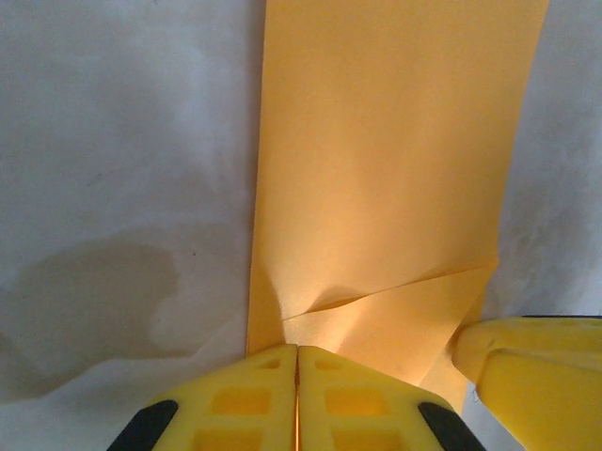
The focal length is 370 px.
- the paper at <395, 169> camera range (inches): 3.8
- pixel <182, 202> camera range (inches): 2.8
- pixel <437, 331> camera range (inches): 4.9
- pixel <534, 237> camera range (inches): 5.9
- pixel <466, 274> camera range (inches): 5.0
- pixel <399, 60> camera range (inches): 3.5
